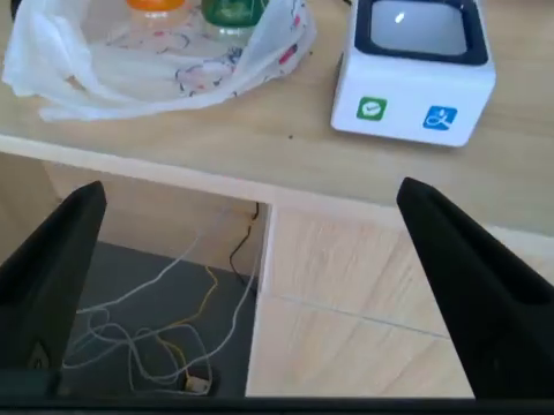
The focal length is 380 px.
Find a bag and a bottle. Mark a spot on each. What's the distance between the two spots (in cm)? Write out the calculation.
Bag: pixel (111, 69), depth ≈ 32.4 cm
Bottle: pixel (232, 16), depth ≈ 37.6 cm
Difference across the image ≈ 12.8 cm
Depth difference = 37.6 - 32.4 = 5.2 cm
Distance = √(difference across the image² + depth difference²) = √(12.8² + 5.2²) = 13.8 cm
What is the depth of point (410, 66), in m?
0.242
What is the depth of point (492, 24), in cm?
39.4
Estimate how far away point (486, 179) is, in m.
0.265
